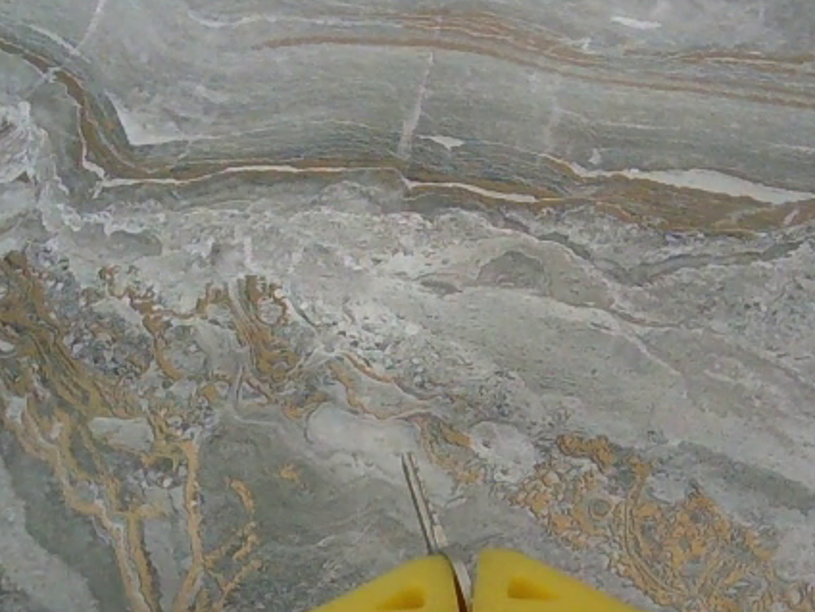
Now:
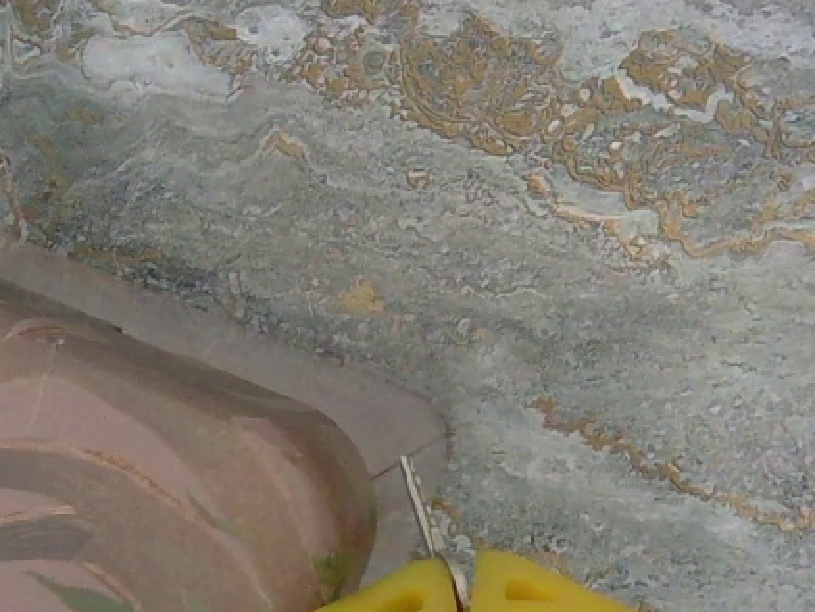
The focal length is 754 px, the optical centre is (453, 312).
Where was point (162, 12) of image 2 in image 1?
[400, 400]
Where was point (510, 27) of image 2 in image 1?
[731, 512]
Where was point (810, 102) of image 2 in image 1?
out of view
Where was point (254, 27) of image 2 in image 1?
[488, 442]
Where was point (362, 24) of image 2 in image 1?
[592, 469]
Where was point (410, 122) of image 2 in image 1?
[625, 578]
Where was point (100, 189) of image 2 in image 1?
[294, 559]
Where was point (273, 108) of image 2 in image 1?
[492, 527]
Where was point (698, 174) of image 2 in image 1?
out of view
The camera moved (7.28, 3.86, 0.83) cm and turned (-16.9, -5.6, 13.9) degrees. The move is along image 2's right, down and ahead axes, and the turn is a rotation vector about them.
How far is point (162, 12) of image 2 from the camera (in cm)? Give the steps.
In image 1: (400, 400)
Lens distortion: small
Corrected for the turn = (400, 400) rotated by (16.9, 5.6, -13.9) degrees = (469, 179)
Parallax in x = 469 − 162 = 307 px
Pixels from centre = 469 − 453 = 16 px
Depth = (focal length × move right − pixels from centre × move ahead) ÷ parallax = (754 × 7.28 − 16 × 0.83) ÷ 307 = (5489.12 − 13.28) ÷ 307 = 5475.84 ÷ 307 = 17.8 cm
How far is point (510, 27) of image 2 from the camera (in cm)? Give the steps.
In image 1: (731, 512)
Lens distortion: small
Corrected for the turn = (731, 512) rotated by (16.9, 5.6, -13.9) degrees = (825, 208)
Parallax in x = 825 − 510 = 315 px
Pixels from centre = 825 − 453 = 372 px
Depth = (focal length × move right − pixels from centre × move ahead) ÷ parallax = (754 × 7.28 − 372 × 0.83) ÷ 315 = (5489.12 − 308.76) ÷ 315 = 5180.36 ÷ 315 = 16.4 cm
